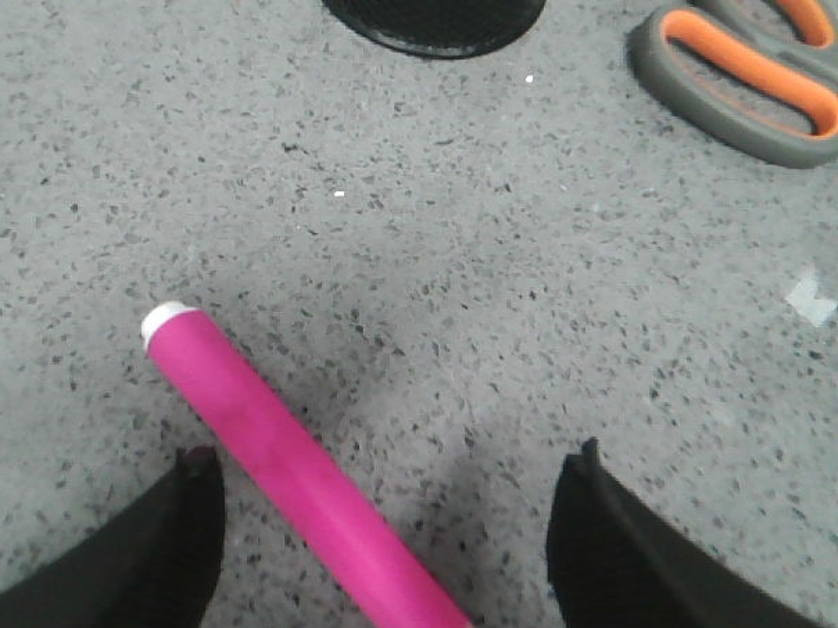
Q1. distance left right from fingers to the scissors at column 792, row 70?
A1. 4.9 inches right

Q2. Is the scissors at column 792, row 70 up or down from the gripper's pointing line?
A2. Up

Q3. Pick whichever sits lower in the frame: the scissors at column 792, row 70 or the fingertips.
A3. The fingertips

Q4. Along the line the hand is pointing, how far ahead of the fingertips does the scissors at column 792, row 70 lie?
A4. About 4.9 inches

